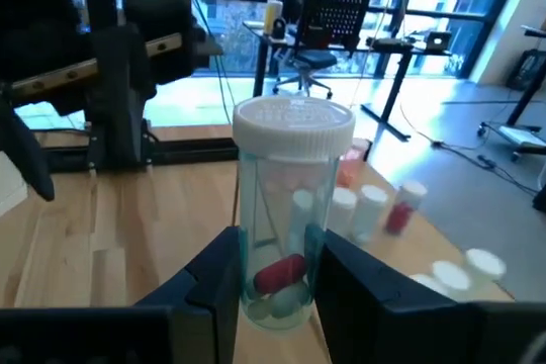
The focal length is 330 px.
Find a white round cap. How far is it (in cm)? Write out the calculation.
Position in the image: (287, 126)
Edge pixels: (233, 125), (353, 130)
Span in the image = √((353 − 233)² + (130 − 125)²) = 120 px
True span ≈ 2.7 cm
Distance from the camera = focal length × true span ÷ span in the image = 330 × 2.7 ÷ 120 = 7.4 cm
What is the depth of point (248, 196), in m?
0.081
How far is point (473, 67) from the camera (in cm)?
455.0
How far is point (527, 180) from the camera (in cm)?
257.8
